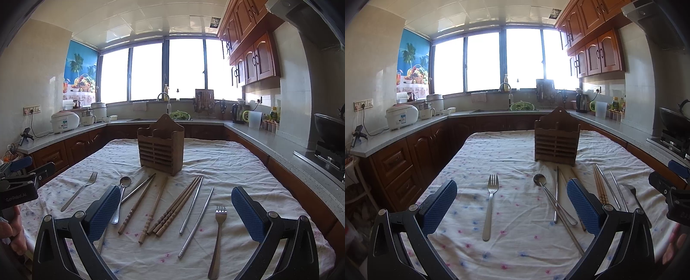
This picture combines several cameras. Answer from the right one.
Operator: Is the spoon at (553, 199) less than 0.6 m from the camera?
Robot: Yes.
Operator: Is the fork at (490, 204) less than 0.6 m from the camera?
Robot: Yes.
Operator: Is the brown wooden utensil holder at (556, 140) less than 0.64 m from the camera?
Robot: Yes.
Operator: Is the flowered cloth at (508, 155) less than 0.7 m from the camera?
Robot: Yes.
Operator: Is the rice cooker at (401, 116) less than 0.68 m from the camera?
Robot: No.
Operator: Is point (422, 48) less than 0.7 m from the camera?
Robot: No.
